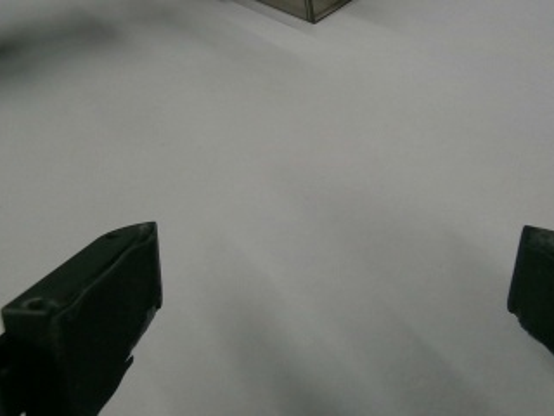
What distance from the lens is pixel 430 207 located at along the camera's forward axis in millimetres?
154

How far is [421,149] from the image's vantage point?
17.4cm

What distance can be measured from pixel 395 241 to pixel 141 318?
4.07 inches

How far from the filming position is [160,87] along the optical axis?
25.0 centimetres

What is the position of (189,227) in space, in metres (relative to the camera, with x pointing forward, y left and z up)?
(0.172, 0.039, -0.009)

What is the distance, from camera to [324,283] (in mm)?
142

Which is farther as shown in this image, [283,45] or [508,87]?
[283,45]

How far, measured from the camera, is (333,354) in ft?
0.41

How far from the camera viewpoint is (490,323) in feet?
0.40

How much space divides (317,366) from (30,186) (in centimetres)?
18.4

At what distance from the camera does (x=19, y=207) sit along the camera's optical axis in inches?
7.99

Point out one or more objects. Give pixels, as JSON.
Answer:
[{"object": "drawer box", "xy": [319, 7]}]

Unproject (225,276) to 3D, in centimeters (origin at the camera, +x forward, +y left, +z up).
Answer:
(15.2, 2.0, -2.7)

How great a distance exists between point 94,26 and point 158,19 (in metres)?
0.06

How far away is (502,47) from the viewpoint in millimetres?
211

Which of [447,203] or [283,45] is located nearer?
[447,203]

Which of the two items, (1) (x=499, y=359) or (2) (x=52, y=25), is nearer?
(1) (x=499, y=359)

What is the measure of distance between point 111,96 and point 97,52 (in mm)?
72
